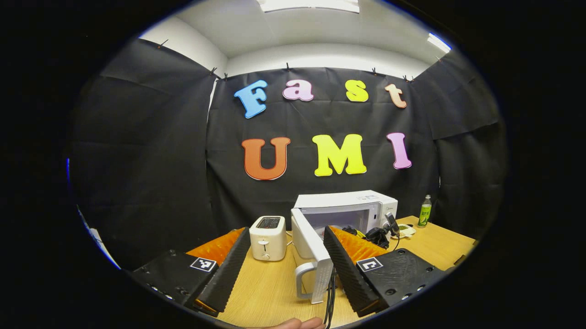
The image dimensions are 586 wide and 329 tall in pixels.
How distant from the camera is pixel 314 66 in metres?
0.943

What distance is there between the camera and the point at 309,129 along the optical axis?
34.65 inches

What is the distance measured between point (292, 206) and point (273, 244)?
16.39 inches

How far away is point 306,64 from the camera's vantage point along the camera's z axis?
0.960 m

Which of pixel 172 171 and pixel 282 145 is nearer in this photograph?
pixel 172 171

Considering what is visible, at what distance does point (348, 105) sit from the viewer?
0.870 m

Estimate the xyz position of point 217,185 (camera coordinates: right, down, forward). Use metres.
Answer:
(-0.458, 0.132, 0.825)

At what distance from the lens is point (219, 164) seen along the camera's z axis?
32.41 inches

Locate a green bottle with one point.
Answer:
(425,211)

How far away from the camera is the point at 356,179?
2.708ft

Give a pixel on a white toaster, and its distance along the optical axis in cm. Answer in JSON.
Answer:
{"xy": [268, 230], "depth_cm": 42.8}

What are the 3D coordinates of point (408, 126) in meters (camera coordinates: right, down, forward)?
(0.853, -0.334, 0.770)

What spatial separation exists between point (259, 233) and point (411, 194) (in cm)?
98.0

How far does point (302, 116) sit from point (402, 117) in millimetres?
755

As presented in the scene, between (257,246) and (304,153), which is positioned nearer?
(257,246)

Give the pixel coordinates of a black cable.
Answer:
(331, 294)

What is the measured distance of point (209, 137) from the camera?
82.3cm

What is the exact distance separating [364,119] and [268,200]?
2.864ft

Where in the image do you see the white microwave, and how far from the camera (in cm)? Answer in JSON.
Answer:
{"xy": [343, 203], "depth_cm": 47.3}

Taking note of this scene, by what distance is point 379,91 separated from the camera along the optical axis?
2.768 ft
